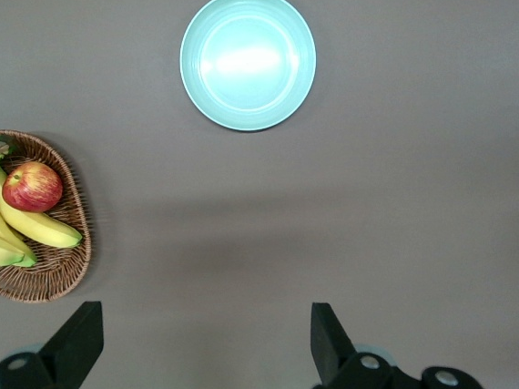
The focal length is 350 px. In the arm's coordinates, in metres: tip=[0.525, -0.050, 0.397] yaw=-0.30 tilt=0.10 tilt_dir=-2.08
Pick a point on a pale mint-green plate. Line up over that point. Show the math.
Pale mint-green plate: pixel (249, 56)
Where the gripper would land: (229, 168)
Gap right in the picture: about 0.034 m
Gap up in the picture: about 0.168 m
Picture right, in the arm's axes = (cos(yaw), sin(yaw)) = (cos(-0.30), sin(-0.30)) = (0.955, -0.296)
Picture up, in the arm's axes = (-sin(yaw), cos(yaw)) = (0.296, 0.955)
Move = gap right * picture right + gap up * picture up = 0.034 * (0.955, -0.296) + 0.168 * (0.296, 0.955) = (0.082, 0.150) m
Goal = tip + move = (0.525, -0.050) + (0.082, 0.150) = (0.607, 0.100) m
Length of the move = sqrt(0.082^2 + 0.150^2) = 0.171 m
Lined up before moving (within 0.02 m)? 0.171 >= 0.02, so no
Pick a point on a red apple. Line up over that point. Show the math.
Red apple: pixel (32, 188)
Where the gripper would land: (229, 168)
Gap right in the picture: about -0.277 m
Gap up in the picture: about -0.011 m
Picture right, in the arm's axes = (cos(yaw), sin(yaw)) = (cos(-0.30), sin(-0.30)) = (0.955, -0.296)
Picture up, in the arm's axes = (-sin(yaw), cos(yaw)) = (0.296, 0.955)
Move = gap right * picture right + gap up * picture up = -0.277 * (0.955, -0.296) + (-0.011) * (0.296, 0.955) = (-0.268, 0.071) m
Goal = tip + move = (0.525, -0.050) + (-0.268, 0.071) = (0.257, 0.021) m
Length of the move = sqrt((-0.268)^2 + 0.071^2) = 0.277 m
Lined up before moving (within 0.02 m)? 0.277 >= 0.02, so no
